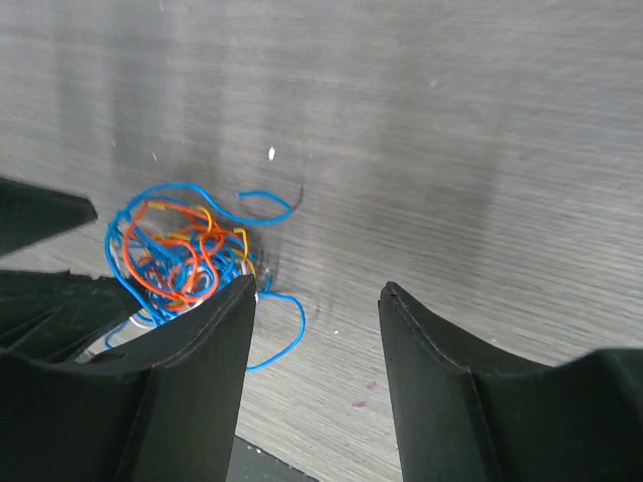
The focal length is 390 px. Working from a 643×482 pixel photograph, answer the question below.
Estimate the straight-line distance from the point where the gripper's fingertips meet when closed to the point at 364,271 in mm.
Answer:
46

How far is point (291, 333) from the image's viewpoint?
0.716ft

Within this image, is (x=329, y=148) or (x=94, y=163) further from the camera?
(x=94, y=163)

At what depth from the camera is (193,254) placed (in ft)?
0.64

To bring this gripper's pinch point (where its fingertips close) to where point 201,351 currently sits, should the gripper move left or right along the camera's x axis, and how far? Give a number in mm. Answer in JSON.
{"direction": "left", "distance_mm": 24}

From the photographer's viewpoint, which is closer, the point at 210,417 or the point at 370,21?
the point at 210,417

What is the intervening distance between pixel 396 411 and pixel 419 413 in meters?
0.03

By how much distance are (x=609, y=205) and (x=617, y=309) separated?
0.04 metres

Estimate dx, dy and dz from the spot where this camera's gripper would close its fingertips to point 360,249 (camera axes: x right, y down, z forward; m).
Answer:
(0.020, -0.014, 0.037)

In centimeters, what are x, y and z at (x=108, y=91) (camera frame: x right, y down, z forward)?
(-12.7, -8.8, 23.0)

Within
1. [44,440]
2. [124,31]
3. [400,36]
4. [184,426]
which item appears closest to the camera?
[44,440]

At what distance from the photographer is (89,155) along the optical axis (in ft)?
0.82

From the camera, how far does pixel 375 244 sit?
0.600ft

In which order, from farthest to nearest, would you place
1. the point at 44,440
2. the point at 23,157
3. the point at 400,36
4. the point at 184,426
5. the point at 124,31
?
1. the point at 23,157
2. the point at 124,31
3. the point at 400,36
4. the point at 184,426
5. the point at 44,440

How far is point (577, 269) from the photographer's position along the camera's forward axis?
149mm

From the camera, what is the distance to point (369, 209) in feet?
0.59

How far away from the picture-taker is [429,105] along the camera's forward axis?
0.16m

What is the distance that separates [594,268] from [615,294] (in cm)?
1.2

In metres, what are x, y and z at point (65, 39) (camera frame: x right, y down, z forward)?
(-0.154, -0.121, 0.233)

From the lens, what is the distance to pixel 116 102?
229 millimetres

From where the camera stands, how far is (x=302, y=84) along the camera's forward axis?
17.7 cm

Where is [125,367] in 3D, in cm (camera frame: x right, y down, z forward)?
(-3.3, 2.1, 6.4)

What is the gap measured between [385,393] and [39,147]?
0.28 metres

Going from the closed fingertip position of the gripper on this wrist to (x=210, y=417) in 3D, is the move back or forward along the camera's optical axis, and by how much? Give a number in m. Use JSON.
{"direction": "back", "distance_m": 0.057}

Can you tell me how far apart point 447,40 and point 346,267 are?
0.11m

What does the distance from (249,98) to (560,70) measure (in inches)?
5.15

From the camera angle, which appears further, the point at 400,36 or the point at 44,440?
the point at 400,36
